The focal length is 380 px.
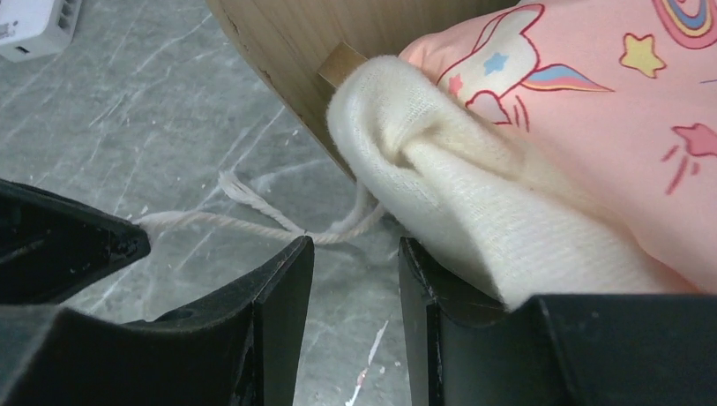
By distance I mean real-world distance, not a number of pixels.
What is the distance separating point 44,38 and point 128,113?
0.404 feet

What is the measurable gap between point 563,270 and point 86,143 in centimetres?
36.2

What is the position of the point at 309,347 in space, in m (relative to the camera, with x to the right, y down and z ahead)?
(-0.027, 0.081, 0.218)

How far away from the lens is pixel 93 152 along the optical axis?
12.22 inches

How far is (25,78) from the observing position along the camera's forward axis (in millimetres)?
362

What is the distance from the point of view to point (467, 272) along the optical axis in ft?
0.296

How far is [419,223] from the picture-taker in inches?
3.65

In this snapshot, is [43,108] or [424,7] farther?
[43,108]

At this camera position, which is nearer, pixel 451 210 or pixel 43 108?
pixel 451 210

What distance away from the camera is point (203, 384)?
57mm

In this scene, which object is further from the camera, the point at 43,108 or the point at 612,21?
the point at 43,108

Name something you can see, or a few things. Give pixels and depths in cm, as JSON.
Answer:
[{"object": "headboard", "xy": [290, 41], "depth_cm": 10.6}]

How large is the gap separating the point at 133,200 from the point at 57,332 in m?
0.287

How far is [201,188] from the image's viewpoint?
0.888ft

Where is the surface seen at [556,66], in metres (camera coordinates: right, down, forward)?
(0.042, -0.029, 0.078)

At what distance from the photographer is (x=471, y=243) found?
3.19 inches

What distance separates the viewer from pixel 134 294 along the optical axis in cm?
26.1

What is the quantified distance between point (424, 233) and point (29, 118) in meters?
0.405
